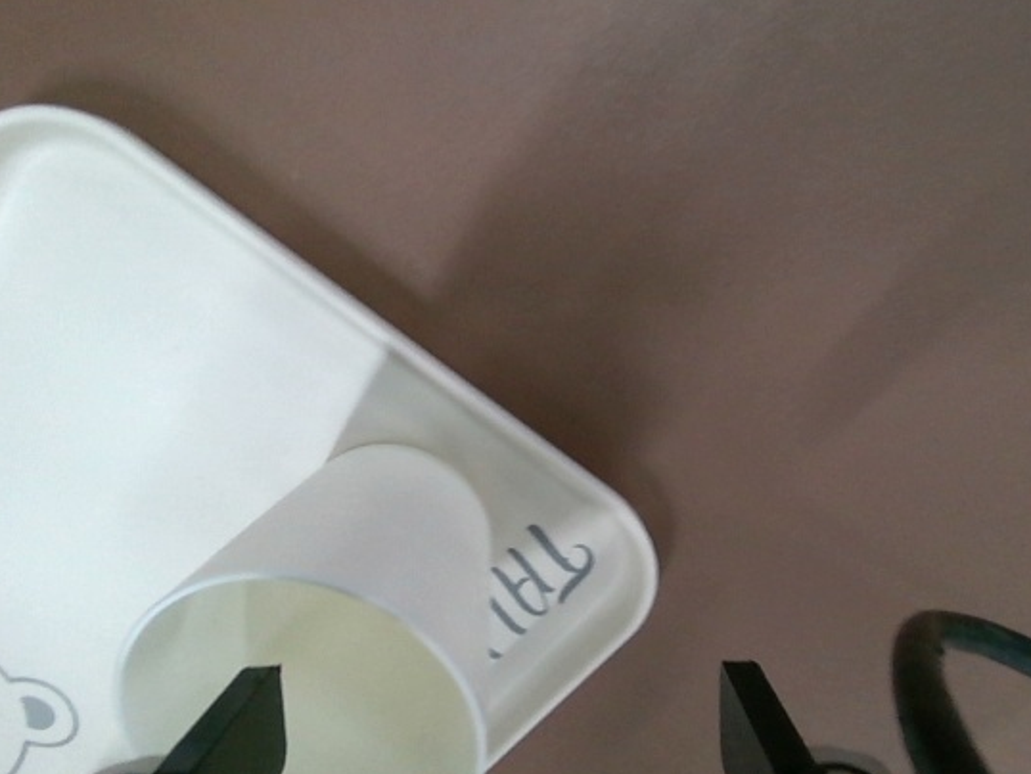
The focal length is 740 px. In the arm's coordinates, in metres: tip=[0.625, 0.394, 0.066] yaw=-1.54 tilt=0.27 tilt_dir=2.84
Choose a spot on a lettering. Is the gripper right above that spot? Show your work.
Lettering: at (537, 585)
Spot straight below the gripper: (501, 675)
Error right in the picture: about 0.002 m
Error up in the picture: about -0.020 m (measured parallel to the ground, though from here the point appears above the landing spot)
Picture right, in the arm's axes = (cos(yaw), sin(yaw)) = (cos(-1.54), sin(-1.54)) = (0.031, -1.000)
Picture up, in the arm's axes = (-sin(yaw), cos(yaw)) = (1.000, 0.031)
Move = error right * picture right + error up * picture up = 0.002 * (0.031, -1.000) + (-0.020) * (1.000, 0.031) = (-0.020, -0.003) m
Goal = tip + move = (0.625, 0.394) + (-0.020, -0.003) = (0.605, 0.391) m
Distance to move = sqrt((-0.020)^2 + (-0.003)^2) = 0.02022 m
Lined up (within 0.02 m)? 0.02022 >= 0.02, so no
